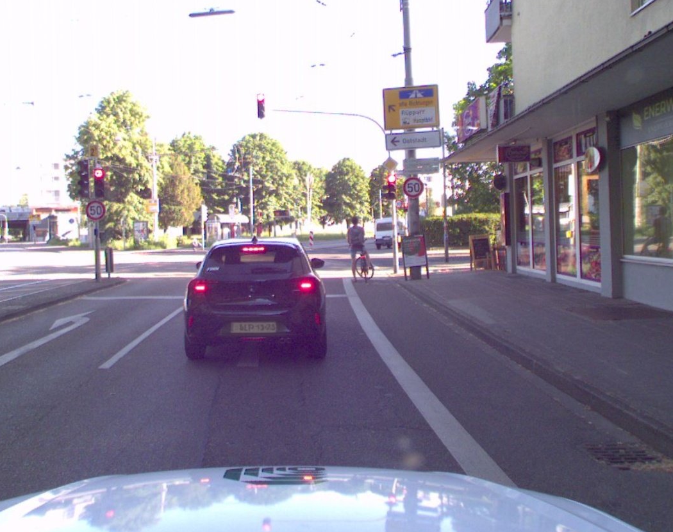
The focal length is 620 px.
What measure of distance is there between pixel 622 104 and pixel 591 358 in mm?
5558

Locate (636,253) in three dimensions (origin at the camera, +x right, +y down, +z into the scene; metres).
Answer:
(4.85, -0.23, 10.96)

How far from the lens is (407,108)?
17.6 m

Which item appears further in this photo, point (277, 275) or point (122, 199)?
point (122, 199)

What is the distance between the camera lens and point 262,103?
2031 cm

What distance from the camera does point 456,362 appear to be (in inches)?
287

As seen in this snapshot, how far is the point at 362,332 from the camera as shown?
9234mm

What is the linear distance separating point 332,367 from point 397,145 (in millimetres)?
11719

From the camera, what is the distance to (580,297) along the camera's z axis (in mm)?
11298

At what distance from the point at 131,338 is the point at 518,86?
11680mm

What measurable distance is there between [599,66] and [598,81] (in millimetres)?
902

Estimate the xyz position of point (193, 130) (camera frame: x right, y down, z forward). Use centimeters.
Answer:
(-1823, -1668, 7488)

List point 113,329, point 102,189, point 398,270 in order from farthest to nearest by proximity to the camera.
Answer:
point 102,189 → point 398,270 → point 113,329

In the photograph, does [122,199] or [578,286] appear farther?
[122,199]

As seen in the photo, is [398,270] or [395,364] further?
[398,270]

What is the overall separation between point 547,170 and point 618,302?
4.49 meters

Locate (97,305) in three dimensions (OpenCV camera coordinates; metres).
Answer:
(-5.10, 0.81, 12.66)

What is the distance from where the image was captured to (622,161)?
1108 cm

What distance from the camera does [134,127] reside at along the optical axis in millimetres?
56365

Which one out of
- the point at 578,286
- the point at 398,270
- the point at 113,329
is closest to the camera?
the point at 113,329

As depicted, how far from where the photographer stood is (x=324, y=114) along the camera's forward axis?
2071 cm

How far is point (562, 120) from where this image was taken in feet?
39.0

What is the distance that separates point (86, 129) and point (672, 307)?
5473cm
